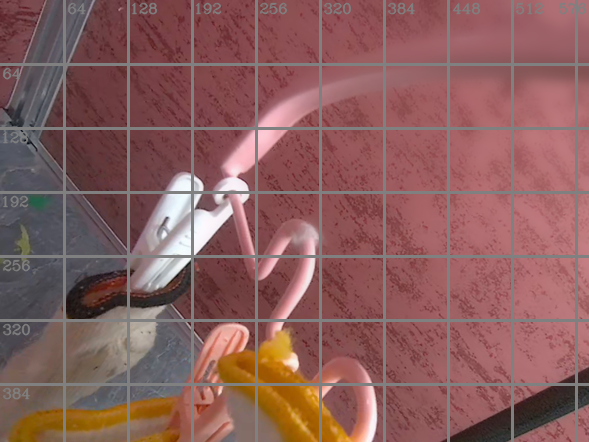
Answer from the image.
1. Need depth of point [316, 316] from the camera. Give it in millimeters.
~579 millimeters
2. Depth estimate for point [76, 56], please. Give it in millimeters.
~660 millimeters
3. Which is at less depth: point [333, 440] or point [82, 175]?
point [333, 440]
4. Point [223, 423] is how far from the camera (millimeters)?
~152 millimeters
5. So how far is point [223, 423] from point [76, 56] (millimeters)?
~625 millimeters
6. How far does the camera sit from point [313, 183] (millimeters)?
~537 millimeters
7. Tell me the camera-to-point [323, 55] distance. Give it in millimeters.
~497 millimeters
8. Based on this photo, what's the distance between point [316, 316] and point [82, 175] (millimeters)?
~400 millimeters
